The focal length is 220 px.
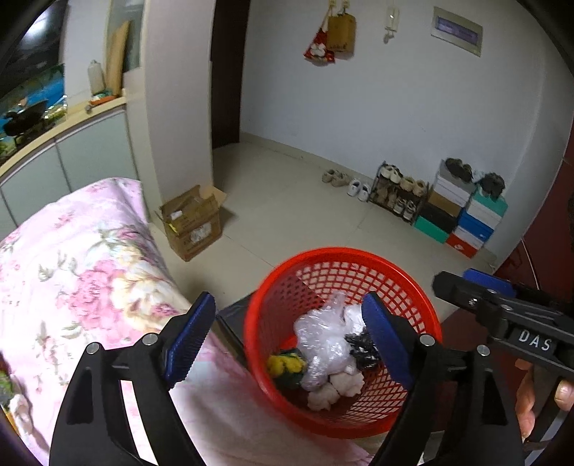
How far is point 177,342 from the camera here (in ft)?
0.225

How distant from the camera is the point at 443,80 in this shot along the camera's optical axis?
933 millimetres

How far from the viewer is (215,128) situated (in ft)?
6.270

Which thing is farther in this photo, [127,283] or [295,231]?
[295,231]

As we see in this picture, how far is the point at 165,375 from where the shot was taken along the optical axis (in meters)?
0.056

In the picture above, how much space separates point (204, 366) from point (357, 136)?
1.837 meters

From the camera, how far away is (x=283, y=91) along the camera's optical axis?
1698 millimetres

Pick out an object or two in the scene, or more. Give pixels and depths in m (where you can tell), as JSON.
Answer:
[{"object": "shoe rack", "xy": [398, 194], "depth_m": 1.438}, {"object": "black plastic wad", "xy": [362, 353], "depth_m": 0.233}, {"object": "cardboard box", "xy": [194, 222], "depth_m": 0.948}, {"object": "yellow-green wrapper", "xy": [287, 364], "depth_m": 0.213}, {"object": "red mesh basket", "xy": [283, 298]}, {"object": "pink floral cloth", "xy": [83, 272]}]

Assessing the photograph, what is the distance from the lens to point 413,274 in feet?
3.706

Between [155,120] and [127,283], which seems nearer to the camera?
[127,283]

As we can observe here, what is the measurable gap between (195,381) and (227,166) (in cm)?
183.3

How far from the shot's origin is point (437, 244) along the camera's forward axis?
1.351 m

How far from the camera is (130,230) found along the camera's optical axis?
22.6 cm

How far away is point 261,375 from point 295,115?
2048 mm

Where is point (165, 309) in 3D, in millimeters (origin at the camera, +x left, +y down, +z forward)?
(106, 62, 165)

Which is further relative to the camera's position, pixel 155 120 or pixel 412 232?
pixel 412 232

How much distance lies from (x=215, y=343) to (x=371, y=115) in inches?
69.95

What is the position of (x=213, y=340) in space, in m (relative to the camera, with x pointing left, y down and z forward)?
(0.065, 0.092, 0.176)
